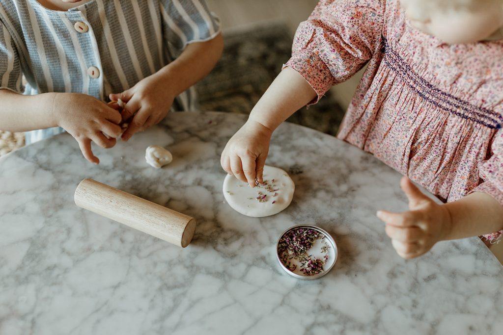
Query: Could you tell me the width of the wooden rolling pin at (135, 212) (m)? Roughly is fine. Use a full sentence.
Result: The estimated width of the wooden rolling pin at (135, 212) is 0.04 meters.
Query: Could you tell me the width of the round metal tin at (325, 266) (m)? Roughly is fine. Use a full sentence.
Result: The estimated width of the round metal tin at (325, 266) is 0.07 meters.
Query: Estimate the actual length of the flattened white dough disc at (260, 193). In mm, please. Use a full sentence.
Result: The longest measurement of the flattened white dough disc at (260, 193) is around 85 millimeters.
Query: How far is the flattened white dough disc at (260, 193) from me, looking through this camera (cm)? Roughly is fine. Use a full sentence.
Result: The distance between the lens and the flattened white dough disc at (260, 193) is 74 centimeters.
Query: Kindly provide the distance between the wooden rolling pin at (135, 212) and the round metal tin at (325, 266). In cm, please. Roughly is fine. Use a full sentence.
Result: The distance from the wooden rolling pin at (135, 212) to the round metal tin at (325, 266) is 23 centimeters.
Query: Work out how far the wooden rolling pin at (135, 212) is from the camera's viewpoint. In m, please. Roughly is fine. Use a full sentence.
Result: The camera is separated from the wooden rolling pin at (135, 212) by 0.70 meters.
